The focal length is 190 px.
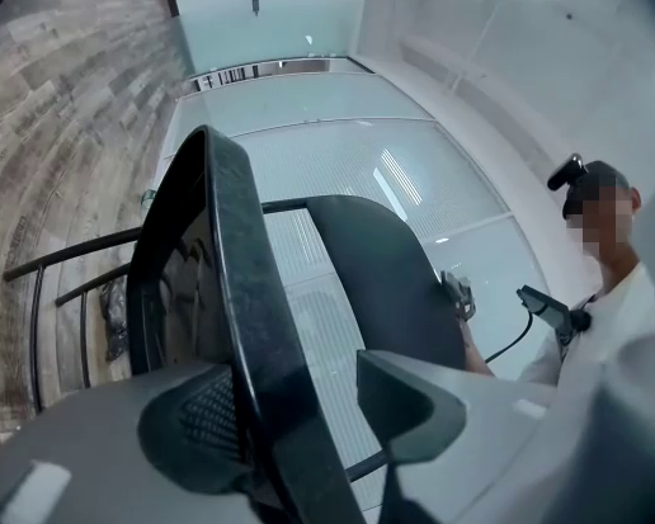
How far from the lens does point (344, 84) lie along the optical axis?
1.50 meters

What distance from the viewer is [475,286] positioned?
86.8 centimetres

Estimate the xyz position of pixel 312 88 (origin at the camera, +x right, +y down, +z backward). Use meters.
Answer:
(-0.098, -1.601, -1.409)

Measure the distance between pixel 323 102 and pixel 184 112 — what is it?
124.3cm

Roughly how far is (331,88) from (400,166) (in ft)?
3.79

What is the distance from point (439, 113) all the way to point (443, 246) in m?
1.56

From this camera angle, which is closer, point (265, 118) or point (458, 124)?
point (265, 118)

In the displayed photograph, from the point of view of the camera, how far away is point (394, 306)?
0.32 metres

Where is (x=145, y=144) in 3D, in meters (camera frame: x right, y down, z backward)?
(-1.101, -0.740, -0.769)

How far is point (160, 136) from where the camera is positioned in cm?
95.7

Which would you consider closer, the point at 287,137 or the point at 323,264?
the point at 323,264

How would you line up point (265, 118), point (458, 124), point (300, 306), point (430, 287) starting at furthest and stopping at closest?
point (458, 124) → point (265, 118) → point (300, 306) → point (430, 287)

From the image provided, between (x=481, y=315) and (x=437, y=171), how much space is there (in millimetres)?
913

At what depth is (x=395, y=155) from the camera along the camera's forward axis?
1137mm

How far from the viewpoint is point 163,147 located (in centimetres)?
99.5

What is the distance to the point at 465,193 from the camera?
110.4 cm

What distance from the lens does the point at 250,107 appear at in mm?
1218

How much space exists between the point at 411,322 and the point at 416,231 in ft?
2.41

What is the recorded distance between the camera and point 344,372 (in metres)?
0.64

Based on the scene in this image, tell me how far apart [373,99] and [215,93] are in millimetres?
1515

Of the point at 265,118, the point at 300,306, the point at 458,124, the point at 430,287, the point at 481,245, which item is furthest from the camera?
the point at 458,124

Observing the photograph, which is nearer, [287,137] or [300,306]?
[300,306]

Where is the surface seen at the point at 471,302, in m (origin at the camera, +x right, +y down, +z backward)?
(0.327, 0.091, -0.383)
